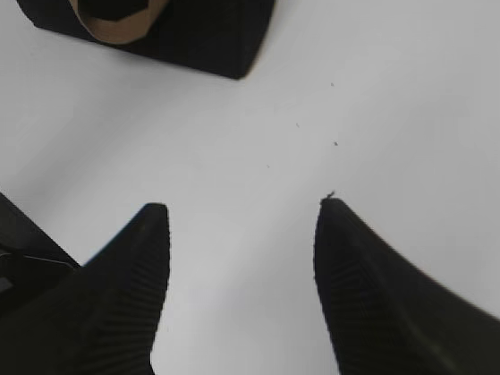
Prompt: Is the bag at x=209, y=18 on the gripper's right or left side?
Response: Left, I think.

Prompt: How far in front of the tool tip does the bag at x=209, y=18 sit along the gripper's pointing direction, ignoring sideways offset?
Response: Close to 29.4 cm.

